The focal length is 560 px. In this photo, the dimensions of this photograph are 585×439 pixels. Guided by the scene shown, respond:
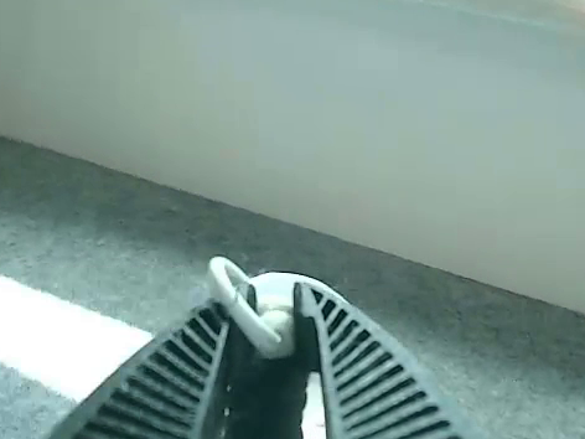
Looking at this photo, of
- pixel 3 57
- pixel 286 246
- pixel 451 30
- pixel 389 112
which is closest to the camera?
pixel 451 30

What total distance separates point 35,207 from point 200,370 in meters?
0.479

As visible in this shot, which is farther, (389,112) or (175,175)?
(175,175)

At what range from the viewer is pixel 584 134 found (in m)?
0.422

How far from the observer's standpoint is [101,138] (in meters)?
0.594

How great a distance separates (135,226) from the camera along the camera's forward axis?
0.523 m

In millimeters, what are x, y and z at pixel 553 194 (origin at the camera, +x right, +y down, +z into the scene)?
(214, -21, 453)

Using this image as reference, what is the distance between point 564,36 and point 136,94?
0.384 metres

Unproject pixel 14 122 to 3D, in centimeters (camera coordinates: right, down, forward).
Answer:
(-30.6, -10.8, 62.5)

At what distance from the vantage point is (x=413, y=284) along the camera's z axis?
1.633ft

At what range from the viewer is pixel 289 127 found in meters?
0.509

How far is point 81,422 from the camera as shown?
0.087 metres

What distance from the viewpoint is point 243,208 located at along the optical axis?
0.571m

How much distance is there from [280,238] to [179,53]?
0.196m

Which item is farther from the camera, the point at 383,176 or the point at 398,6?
the point at 383,176

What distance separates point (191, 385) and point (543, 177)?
418 millimetres

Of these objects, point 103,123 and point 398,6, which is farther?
point 103,123

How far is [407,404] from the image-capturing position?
93 mm

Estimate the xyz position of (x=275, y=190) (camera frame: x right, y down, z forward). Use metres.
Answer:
(-0.016, -0.029, 0.547)

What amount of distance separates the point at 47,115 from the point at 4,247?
0.617 feet

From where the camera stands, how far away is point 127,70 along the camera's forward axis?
1.776 feet

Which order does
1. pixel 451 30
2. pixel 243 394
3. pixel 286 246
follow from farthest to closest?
pixel 286 246, pixel 451 30, pixel 243 394

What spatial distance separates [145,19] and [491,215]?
35.6 centimetres
